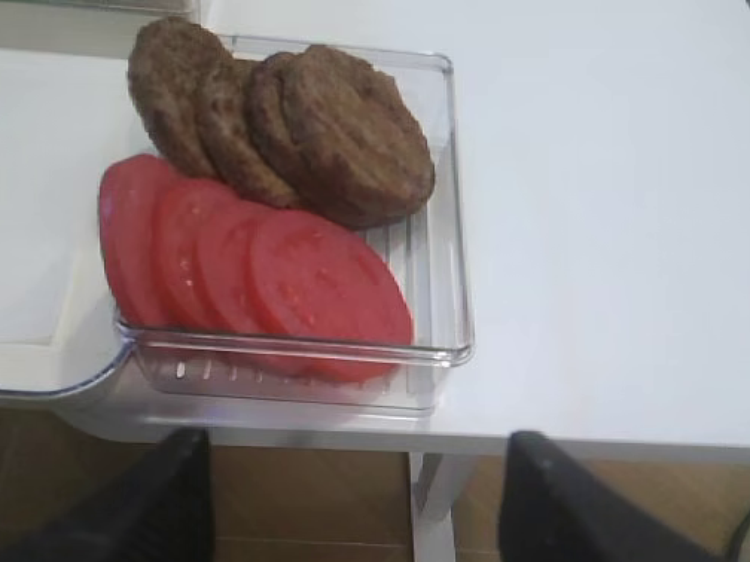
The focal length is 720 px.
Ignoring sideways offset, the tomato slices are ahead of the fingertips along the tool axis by 16.4 centimetres.
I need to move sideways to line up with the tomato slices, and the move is 4.0 centimetres left.
